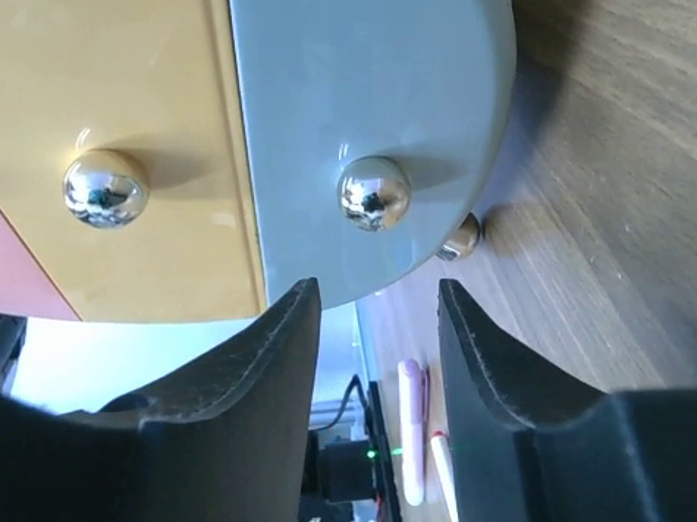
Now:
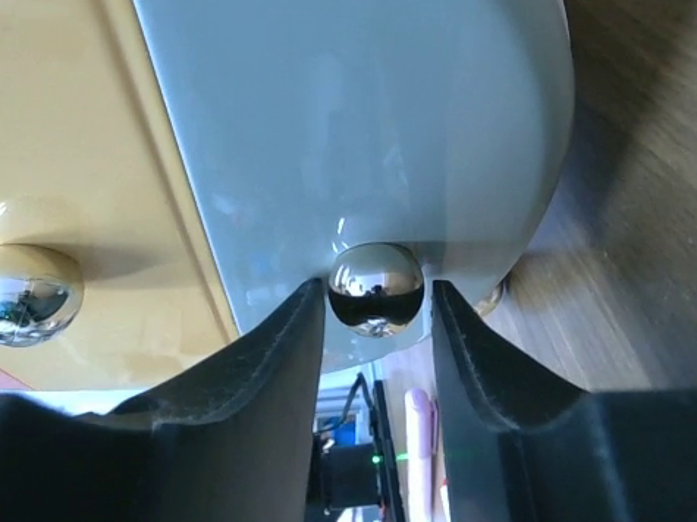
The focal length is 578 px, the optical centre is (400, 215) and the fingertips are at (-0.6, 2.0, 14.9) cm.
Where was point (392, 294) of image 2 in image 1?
[386, 200]
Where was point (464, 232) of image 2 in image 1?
[440, 150]
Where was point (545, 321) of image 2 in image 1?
[521, 265]
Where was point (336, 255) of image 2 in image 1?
[344, 172]
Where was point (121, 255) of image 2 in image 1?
[180, 162]
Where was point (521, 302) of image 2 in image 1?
[497, 247]
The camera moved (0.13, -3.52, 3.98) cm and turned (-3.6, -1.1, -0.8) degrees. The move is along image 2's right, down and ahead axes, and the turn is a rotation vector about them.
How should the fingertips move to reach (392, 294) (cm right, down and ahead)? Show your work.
Match in image 1: (386, 200)
Lens distortion: small
With the camera's turn undone = (386, 200) rotated by (3.6, 1.1, 0.8) degrees = (398, 163)
Disparity in y = 163 - 294 = -131 px
Pixels from centre = 163 - 215 = -52 px
Depth = (focal length * move down - pixels from centre * move ahead) / disparity = (578 * (-3.52) - (-52) * 3.98) / (-131) = (-2034.56 - (-206.96)) / (-131) = -1827.6 / (-131) = 14.0 cm
Right of the camera = (x - centre x) * depth / focal length = (392 - 400) * 14.0 / 578 = -0.2 cm
Down from the camera = (y - centre y) * depth / focal length = (294 - 215) * 14.0 / 578 = 1.9 cm
From the fingertips = (right, down, depth) - fingertips = (-0.2, 1.9, 14.0) - (-0.6, 2.0, 14.9) = (0.4, -0.1, -0.9) cm
Is that point where the fingertips would close? yes
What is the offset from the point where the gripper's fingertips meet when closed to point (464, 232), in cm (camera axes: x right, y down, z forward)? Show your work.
Match in image 1: (440, 150)
Lens distortion: small
With the camera's turn undone = (440, 150) rotated by (3.6, 1.1, 0.8) degrees = (453, 113)
Disparity in y = 113 - 232 = -119 px
Pixels from centre = 113 - 215 = -102 px
Depth = (focal length * move down - pixels from centre * move ahead) / disparity = (578 * (-3.52) - (-102) * 3.98) / (-119) = (-2034.56 - (-405.96)) / (-119) = -1628.6 / (-119) = 13.7 cm
Right of the camera = (x - centre x) * depth / focal length = (464 - 400) * 13.7 / 578 = 1.5 cm
Down from the camera = (y - centre y) * depth / focal length = (232 - 215) * 13.7 / 578 = 0.4 cm
From the fingertips = (right, down, depth) - fingertips = (1.5, 0.4, 13.7) - (-0.6, 2.0, 14.9) = (2.1, -1.6, -1.2) cm
Is that point where the fingertips would close? no
